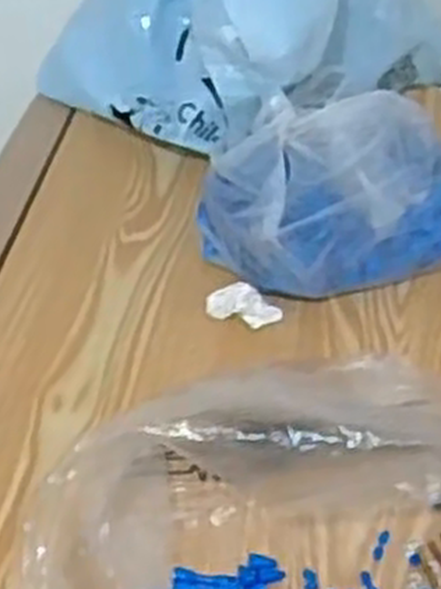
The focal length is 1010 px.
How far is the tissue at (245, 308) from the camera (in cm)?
70.9
